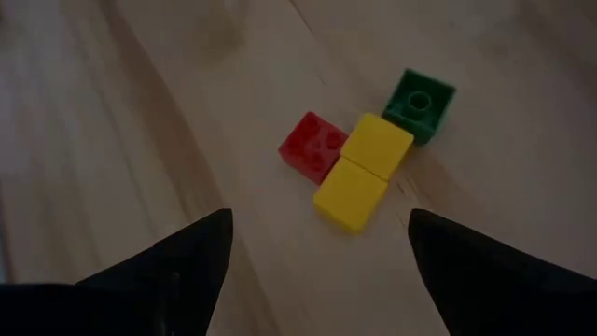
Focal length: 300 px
1. If this photo were flipped horizontally, left to right, would the green block at pixel <420, 103> be on the right or left side of the red block at pixel <312, 145>?
left
2. Using top-left origin pixel coordinates, which of the green block at pixel <420, 103> or the yellow block at pixel <363, 174> has the minimum vertical coordinate?
the green block
